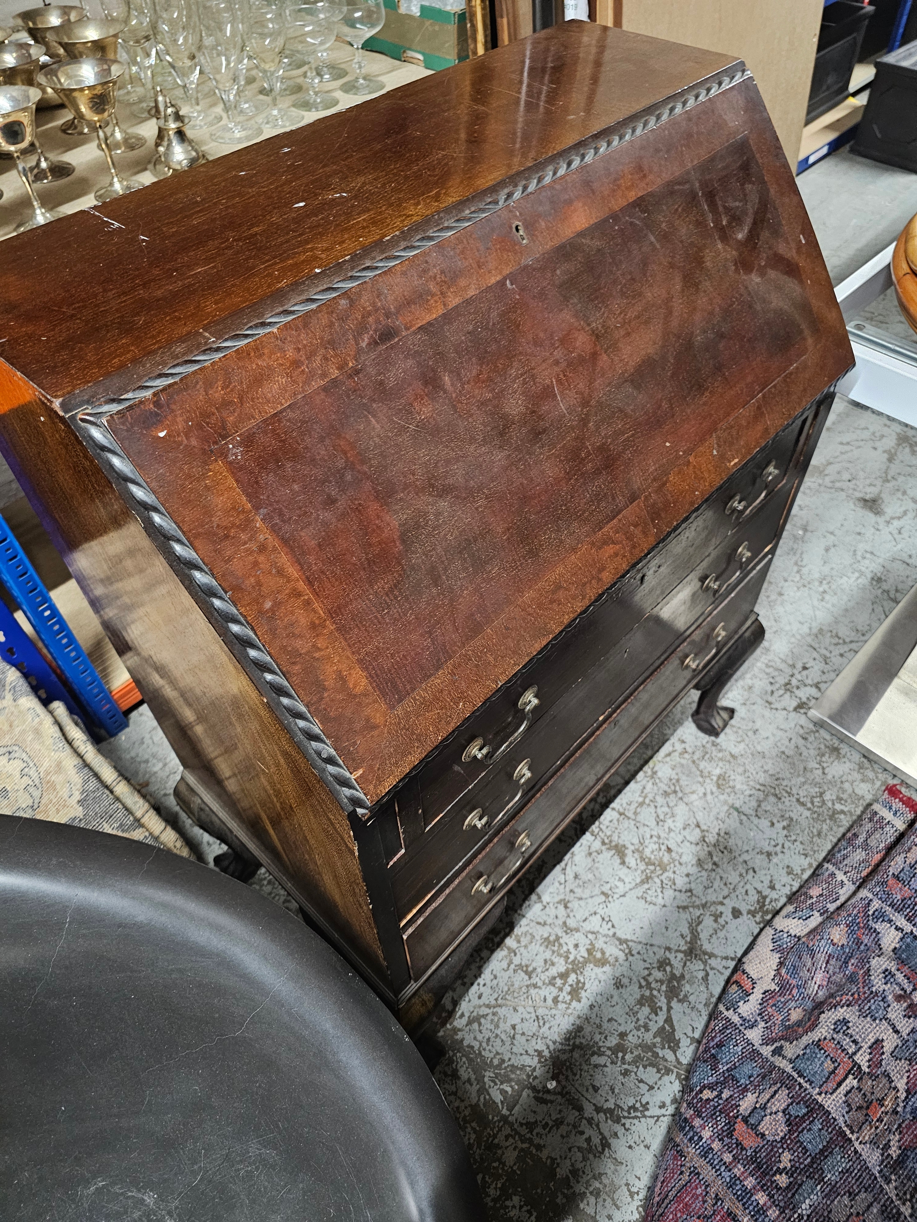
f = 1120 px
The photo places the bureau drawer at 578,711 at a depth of 46.2 in.
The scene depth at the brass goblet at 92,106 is 47.1 in.
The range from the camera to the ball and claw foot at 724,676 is 62.6 in.
